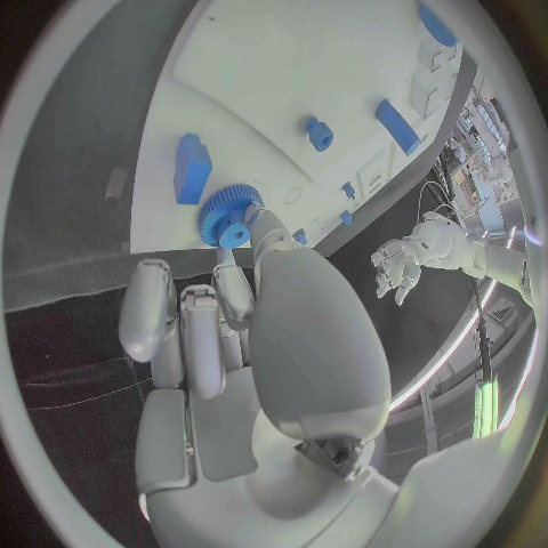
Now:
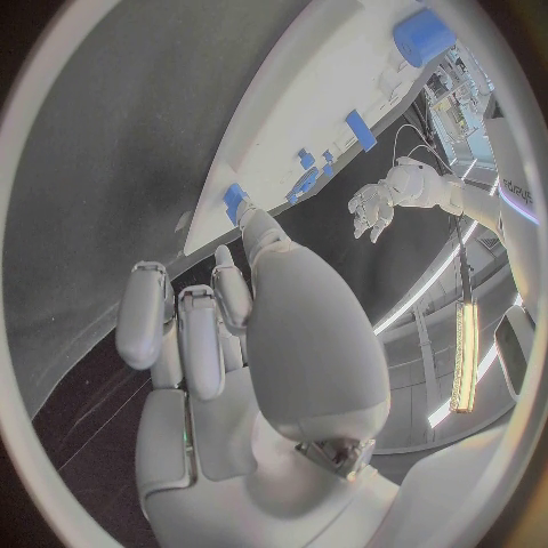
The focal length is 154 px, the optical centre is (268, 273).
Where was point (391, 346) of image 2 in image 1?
[394, 430]
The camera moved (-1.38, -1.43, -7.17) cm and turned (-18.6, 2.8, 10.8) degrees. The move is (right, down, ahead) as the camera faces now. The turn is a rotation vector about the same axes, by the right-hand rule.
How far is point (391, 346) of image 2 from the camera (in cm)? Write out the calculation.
Same point in image 1: (394, 430)
Lens distortion: too large to triangulate
Depth by eye ≈ 223.7 cm
